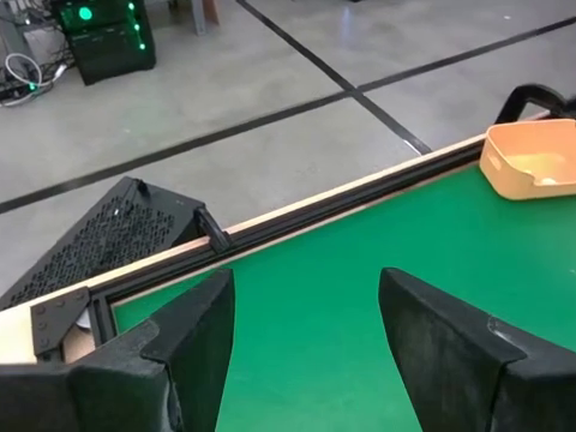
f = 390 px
Q: Quick one: depth of the spot at [46, 213]? Round it.
A: 1.6 m
Q: The spot at [126, 123] is how far from the camera? Round it.
A: 2.0 m
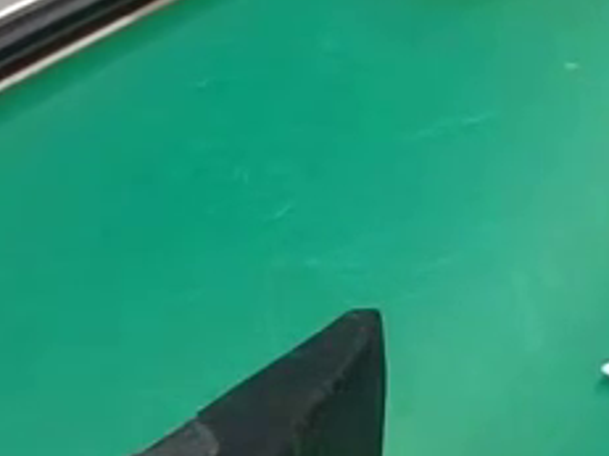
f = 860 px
Q: Quick one: depth of the spot at [43, 438]? Round it.
A: 0.3 m
Q: The spot at [93, 180] is how far from the camera? Round it.
A: 0.4 m
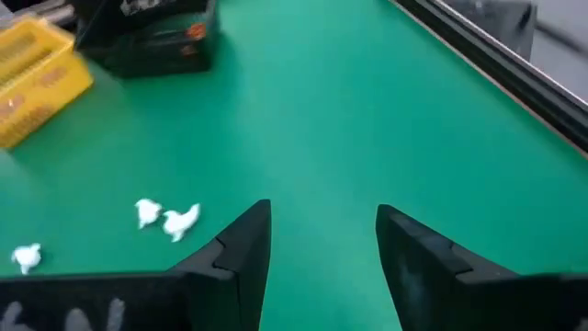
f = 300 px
Q: Quick one: depth of the spot at [184, 113]? Round it.
A: 0.3 m
Q: The spot at [121, 130] is how far from the camera? Round it.
A: 0.3 m
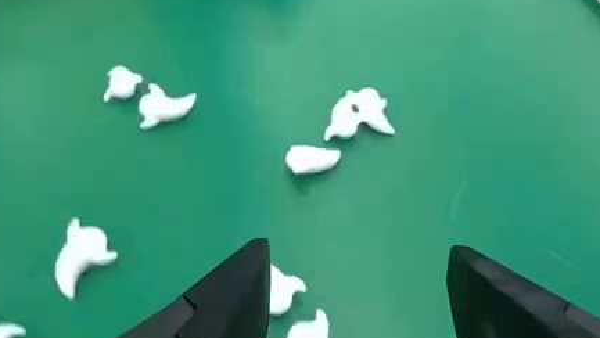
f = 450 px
Q: Quick one: depth of the spot at [176, 229]? Round it.
A: 0.2 m
Q: The spot at [125, 245] is how far from the camera? Round it.
A: 0.2 m
